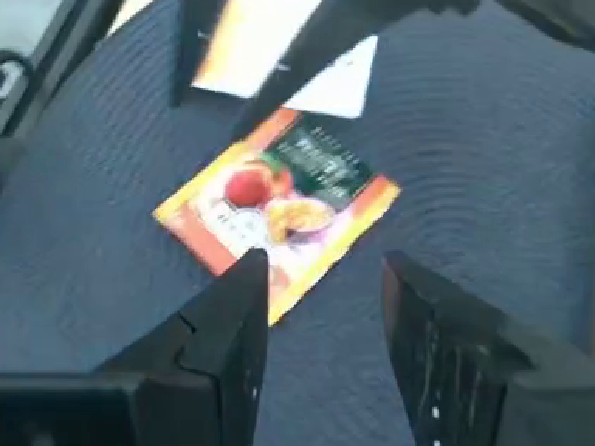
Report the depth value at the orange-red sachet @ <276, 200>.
approx. 20.5 centimetres

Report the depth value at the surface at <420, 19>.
approx. 24.5 centimetres

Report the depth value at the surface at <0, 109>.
approx. 21.1 centimetres

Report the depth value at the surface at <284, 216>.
approx. 20.2 centimetres

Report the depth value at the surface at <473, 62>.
approx. 23.7 centimetres

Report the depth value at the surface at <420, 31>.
approx. 24.2 centimetres

